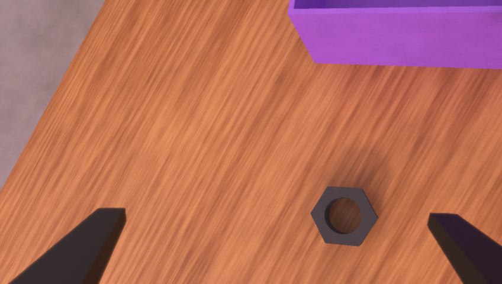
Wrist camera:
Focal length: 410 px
Which of these is nearer to the robot's fingertips: point (382, 177) or point (173, 274)?
point (382, 177)
Please find the distance between the nut and the gripper's fingertips. (in mm) No need to be exact.
119 mm
How far is it, along the gripper's heading, from the fingertips to point (143, 31)? (in mm) No need to be exact.
223 mm
Operator question: how far should I jog the arm left/right and up/down to center on point (143, 31)? (in mm) No need to be exact.
left: 90 mm; up: 22 mm
